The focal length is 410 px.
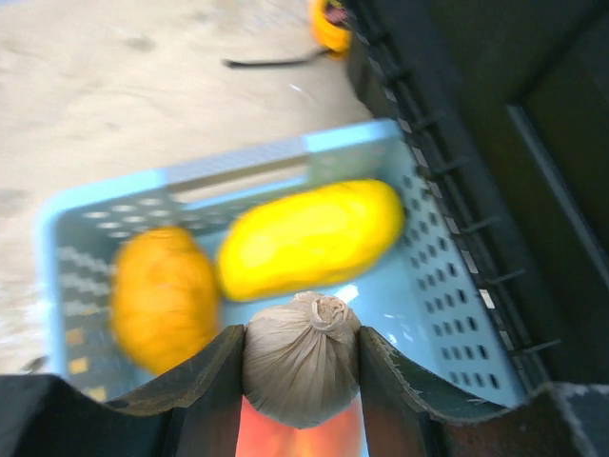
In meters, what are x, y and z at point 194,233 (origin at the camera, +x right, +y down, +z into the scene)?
(-0.074, 0.004, 0.280)

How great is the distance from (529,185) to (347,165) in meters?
0.109

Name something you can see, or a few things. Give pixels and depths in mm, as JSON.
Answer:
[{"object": "whitish garlic-like bulb", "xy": [298, 382], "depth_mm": 131}]

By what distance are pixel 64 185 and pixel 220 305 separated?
14.9 centimetres

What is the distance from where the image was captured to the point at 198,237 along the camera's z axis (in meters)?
0.285

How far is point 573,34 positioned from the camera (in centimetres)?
13.1

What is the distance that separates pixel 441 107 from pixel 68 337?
209 millimetres

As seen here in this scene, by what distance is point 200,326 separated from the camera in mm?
234

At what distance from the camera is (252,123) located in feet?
1.062

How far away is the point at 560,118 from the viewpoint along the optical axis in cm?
14.2

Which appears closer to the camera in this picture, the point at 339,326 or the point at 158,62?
the point at 339,326

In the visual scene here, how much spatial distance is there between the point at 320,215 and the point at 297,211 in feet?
0.044

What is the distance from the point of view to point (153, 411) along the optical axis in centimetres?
6.3

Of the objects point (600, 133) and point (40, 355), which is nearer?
point (600, 133)

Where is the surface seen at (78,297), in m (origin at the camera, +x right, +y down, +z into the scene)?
(-0.119, 0.036, 0.217)

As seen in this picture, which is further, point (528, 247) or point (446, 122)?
point (446, 122)

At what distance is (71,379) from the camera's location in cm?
19.2

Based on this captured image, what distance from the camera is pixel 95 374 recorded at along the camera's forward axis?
8.35 inches
